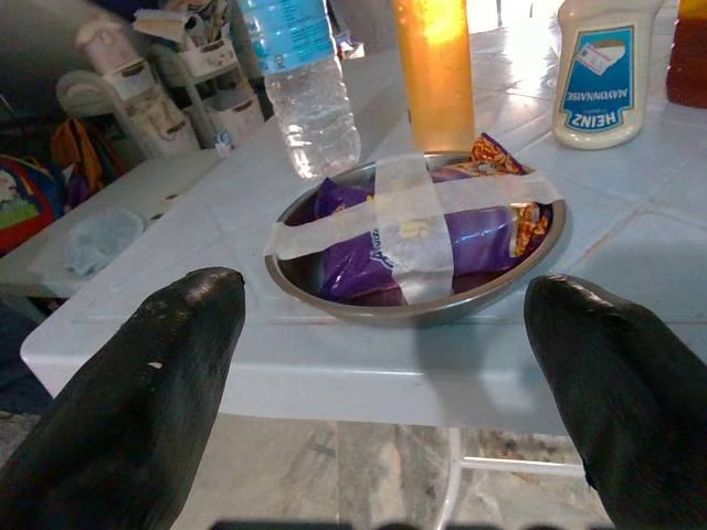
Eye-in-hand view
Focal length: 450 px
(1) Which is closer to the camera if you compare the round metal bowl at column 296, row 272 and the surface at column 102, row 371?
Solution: The surface at column 102, row 371.
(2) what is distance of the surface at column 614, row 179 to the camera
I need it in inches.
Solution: About 11 inches.
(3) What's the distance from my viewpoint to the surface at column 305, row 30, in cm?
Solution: About 33 centimetres.
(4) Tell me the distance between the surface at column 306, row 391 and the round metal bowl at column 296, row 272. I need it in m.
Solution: About 0.06 metres.
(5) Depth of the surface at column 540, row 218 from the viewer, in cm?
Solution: About 22 centimetres.
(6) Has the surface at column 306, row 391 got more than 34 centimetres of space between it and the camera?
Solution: No.
